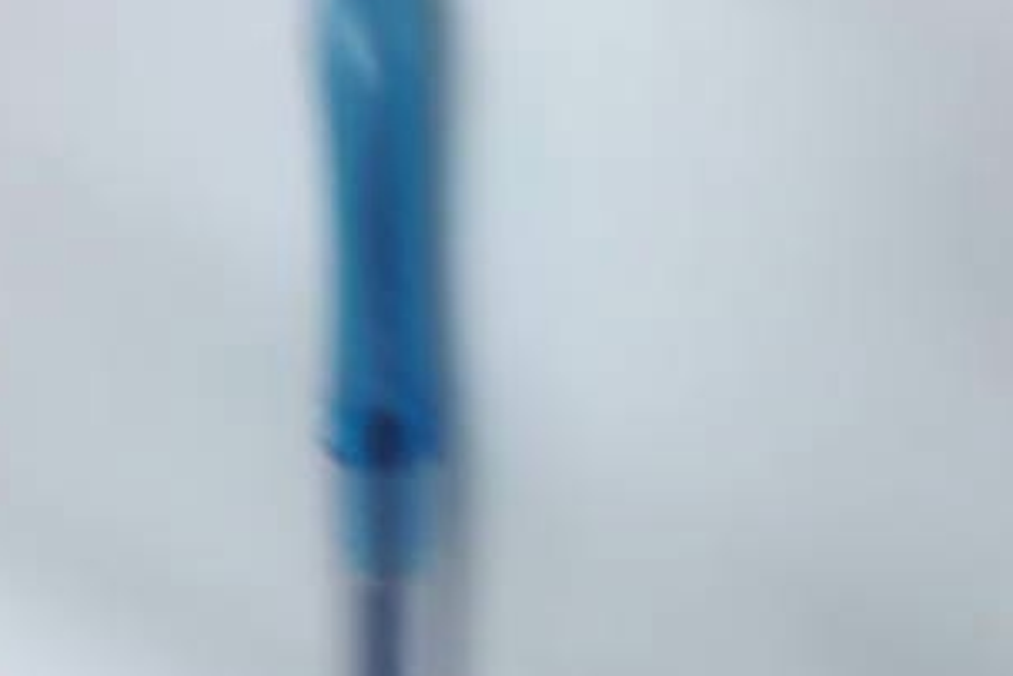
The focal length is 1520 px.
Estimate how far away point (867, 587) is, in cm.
15.3
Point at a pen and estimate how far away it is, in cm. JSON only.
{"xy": [379, 8], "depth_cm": 14.0}
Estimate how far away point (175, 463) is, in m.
0.164
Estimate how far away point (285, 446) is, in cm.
16.1
